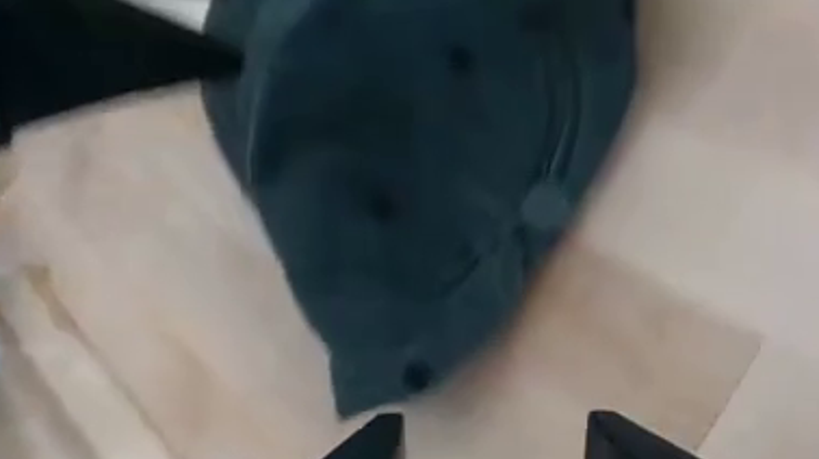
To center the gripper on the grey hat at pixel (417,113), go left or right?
left
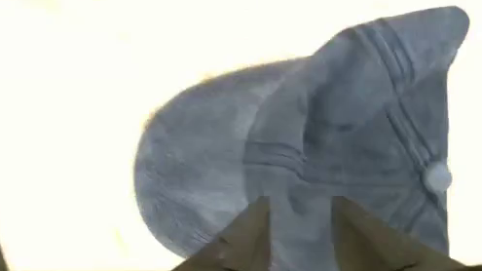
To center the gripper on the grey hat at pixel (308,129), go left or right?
right
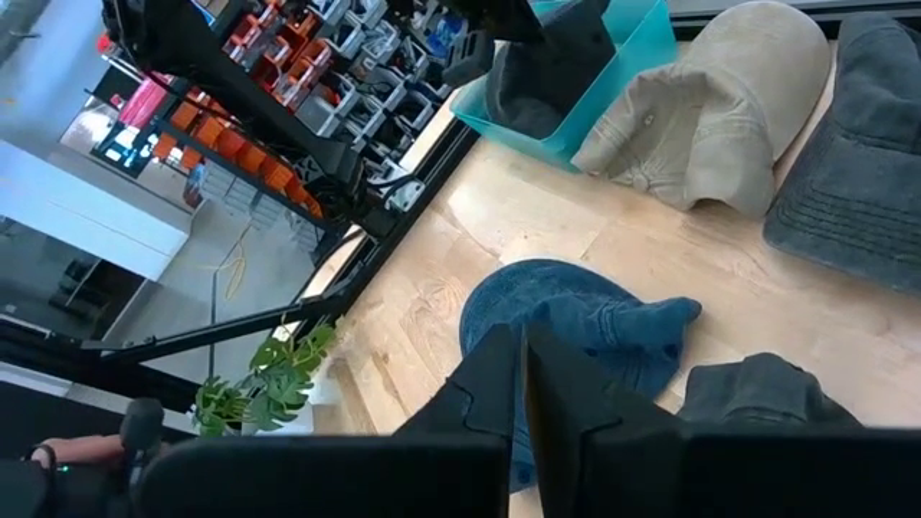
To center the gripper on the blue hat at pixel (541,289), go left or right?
right
